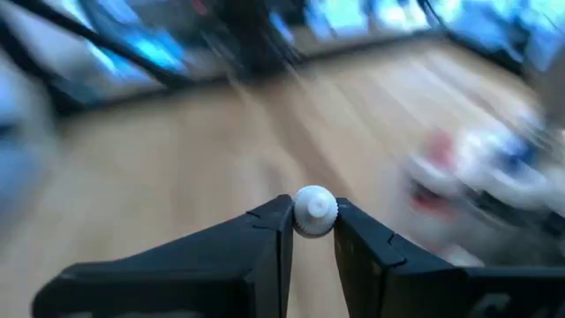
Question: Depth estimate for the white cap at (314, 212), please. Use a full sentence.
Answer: In this image, the depth of the white cap at (314, 212) is roughly 91 mm.

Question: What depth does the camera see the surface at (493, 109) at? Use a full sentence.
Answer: The estimated depth of the surface at (493, 109) from the camera is 382 mm.

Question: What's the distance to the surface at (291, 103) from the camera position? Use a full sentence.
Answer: Relative to the camera, the surface at (291, 103) sits at a depth of 467 mm.

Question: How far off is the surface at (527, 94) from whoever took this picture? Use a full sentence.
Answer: The camera is separated from the surface at (527, 94) by 396 mm.

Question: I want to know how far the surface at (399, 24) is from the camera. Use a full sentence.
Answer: The distance from the camera to the surface at (399, 24) is 595 mm.

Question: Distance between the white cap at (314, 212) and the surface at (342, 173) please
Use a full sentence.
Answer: The real-world distance between the white cap at (314, 212) and the surface at (342, 173) is approximately 250 mm.

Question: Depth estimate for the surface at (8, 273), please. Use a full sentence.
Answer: The distance between the lens and the surface at (8, 273) is 293 mm.

